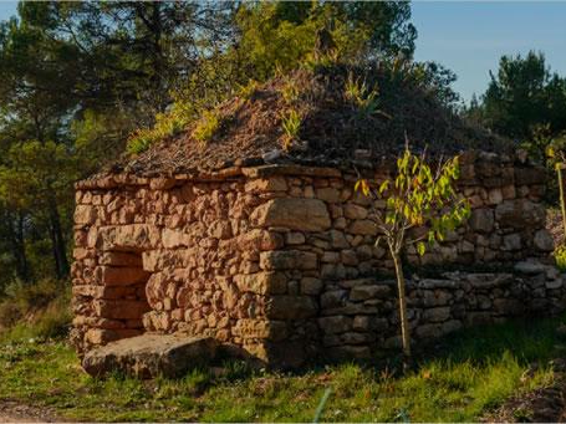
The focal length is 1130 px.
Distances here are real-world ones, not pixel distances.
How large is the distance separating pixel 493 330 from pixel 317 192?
1.91 m

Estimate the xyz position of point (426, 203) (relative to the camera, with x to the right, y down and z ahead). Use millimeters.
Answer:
(1171, -72, 9364)

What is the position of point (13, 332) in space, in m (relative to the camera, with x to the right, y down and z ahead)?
(-3.94, 1.76, 16.31)

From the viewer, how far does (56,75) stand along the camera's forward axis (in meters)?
25.2

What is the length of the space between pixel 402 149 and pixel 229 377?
2622mm

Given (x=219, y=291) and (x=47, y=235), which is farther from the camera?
(x=47, y=235)

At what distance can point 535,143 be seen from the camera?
86.3ft

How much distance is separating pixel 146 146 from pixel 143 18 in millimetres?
13695

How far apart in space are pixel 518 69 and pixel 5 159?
41.4 ft

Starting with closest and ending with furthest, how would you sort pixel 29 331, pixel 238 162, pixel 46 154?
1. pixel 238 162
2. pixel 29 331
3. pixel 46 154

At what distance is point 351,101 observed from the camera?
10811mm

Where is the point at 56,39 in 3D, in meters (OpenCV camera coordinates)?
(-5.13, -3.91, 25.33)

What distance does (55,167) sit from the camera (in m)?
23.9

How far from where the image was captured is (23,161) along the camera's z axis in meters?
24.0

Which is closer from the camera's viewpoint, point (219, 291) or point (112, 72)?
point (219, 291)

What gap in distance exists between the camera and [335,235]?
31.2 ft

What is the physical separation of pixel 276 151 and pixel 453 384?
2.48 m

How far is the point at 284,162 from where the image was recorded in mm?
9321

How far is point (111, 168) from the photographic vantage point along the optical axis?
11.0 m

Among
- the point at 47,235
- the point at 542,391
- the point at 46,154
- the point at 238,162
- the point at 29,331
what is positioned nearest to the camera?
the point at 542,391

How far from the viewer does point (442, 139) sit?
10.6 metres

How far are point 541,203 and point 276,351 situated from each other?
10.5 ft

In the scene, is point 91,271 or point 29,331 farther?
point 29,331
